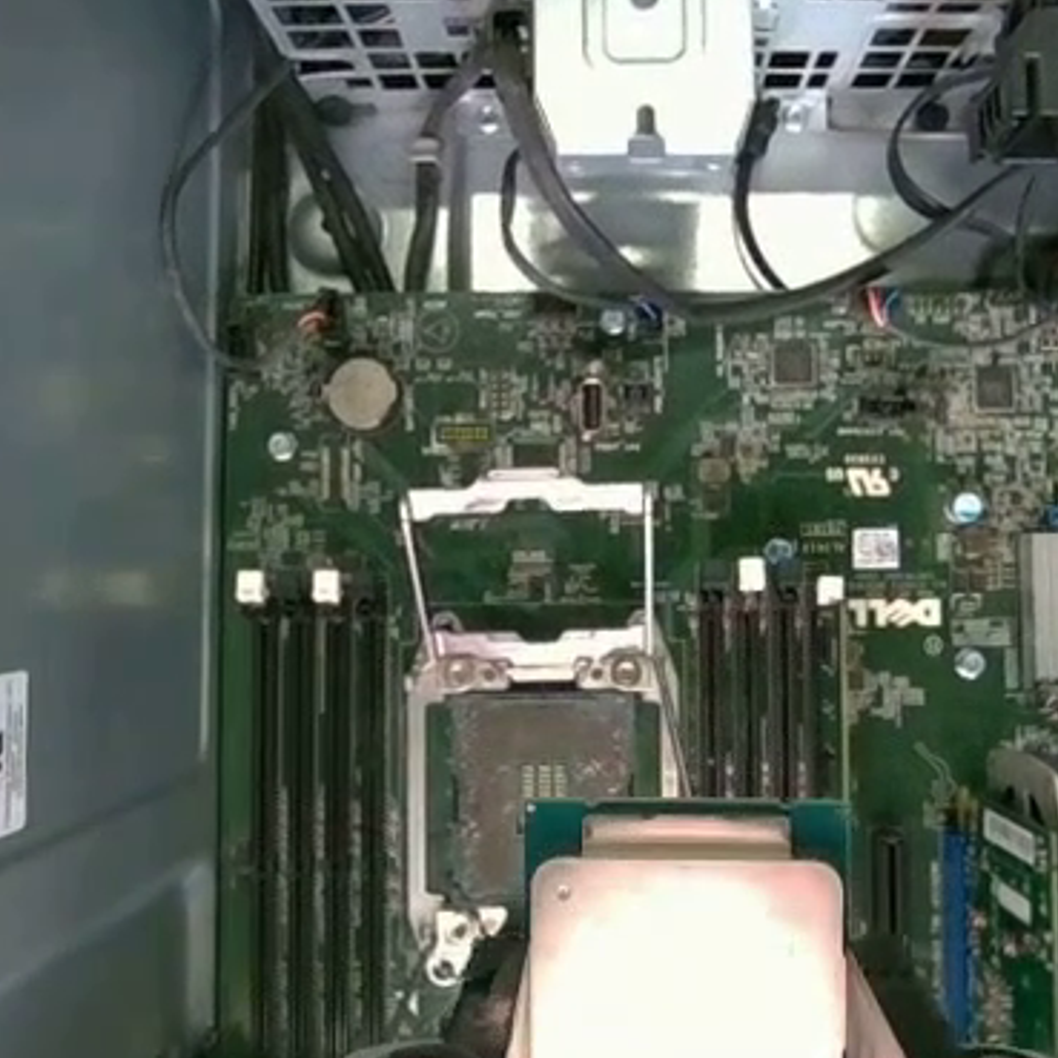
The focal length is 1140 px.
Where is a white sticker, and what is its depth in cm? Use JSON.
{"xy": [7, 761], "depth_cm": 21.1}
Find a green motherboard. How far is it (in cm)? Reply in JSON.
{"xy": [858, 385], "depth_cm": 32.7}
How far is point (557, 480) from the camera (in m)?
0.272
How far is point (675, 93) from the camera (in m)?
0.248
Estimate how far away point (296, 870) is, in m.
0.313
